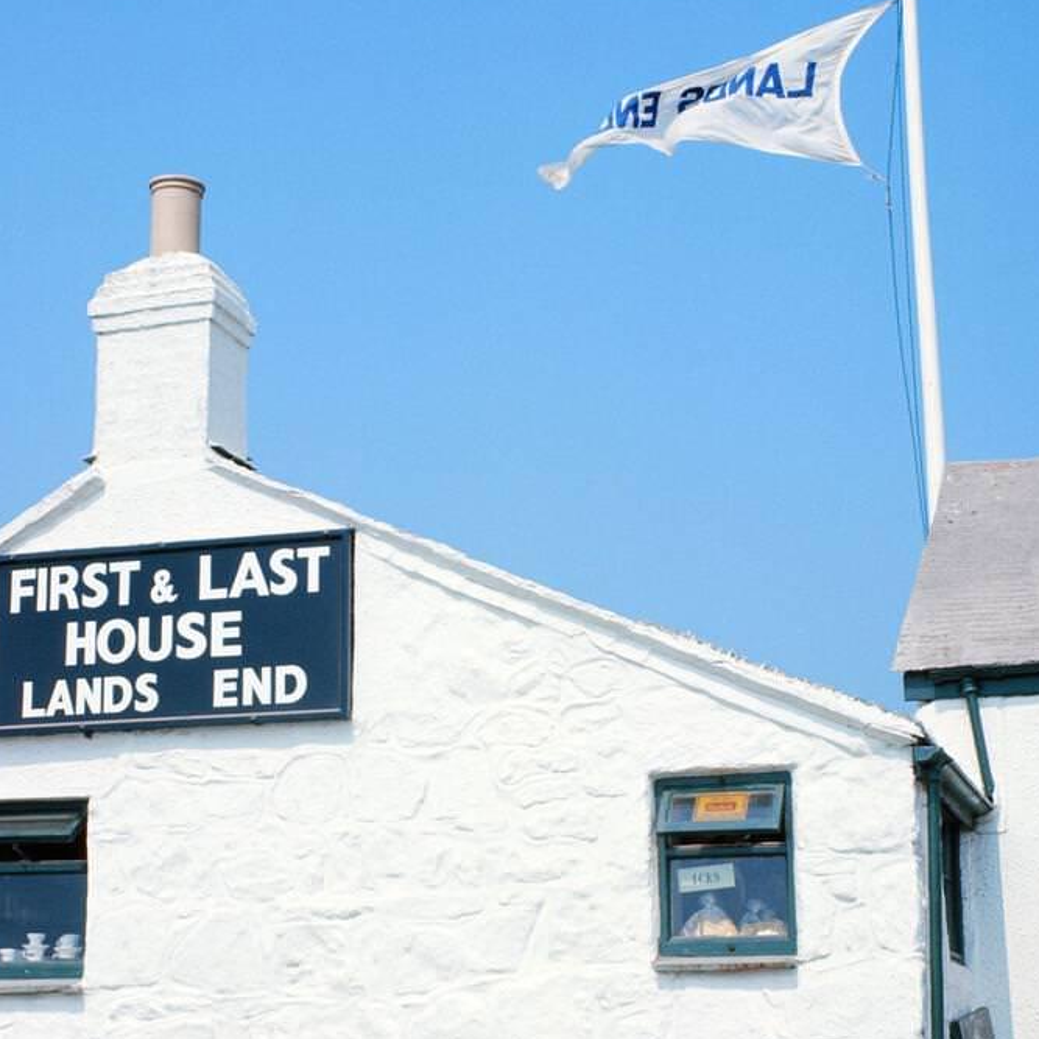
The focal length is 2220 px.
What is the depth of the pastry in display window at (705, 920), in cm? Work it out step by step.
Endpoints: (680, 926), (737, 926)
Actual size ≈ 33.0 cm
Size in pixels = 737 − 680 = 57 px
Depth = focal length × actual size ÷ size in pixels = 2220 × 33.0 ÷ 57 = 1285.3 cm
